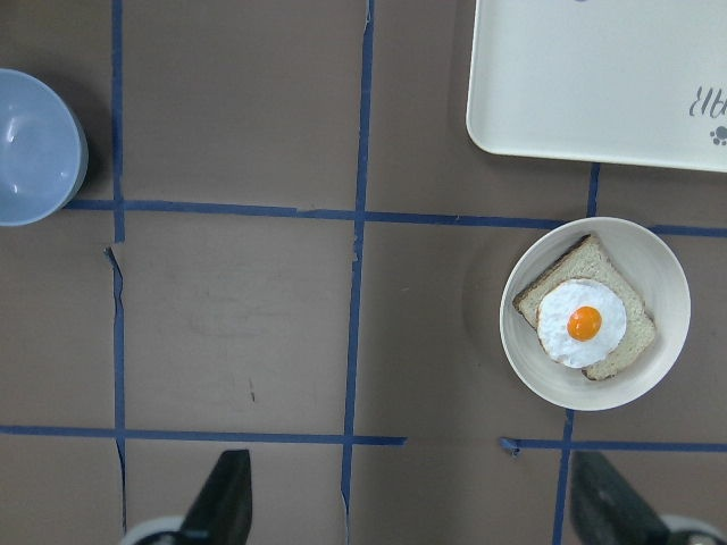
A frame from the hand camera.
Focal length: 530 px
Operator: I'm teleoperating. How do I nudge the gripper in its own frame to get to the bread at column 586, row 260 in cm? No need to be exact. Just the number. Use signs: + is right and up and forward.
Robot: (+21, +3, +38)
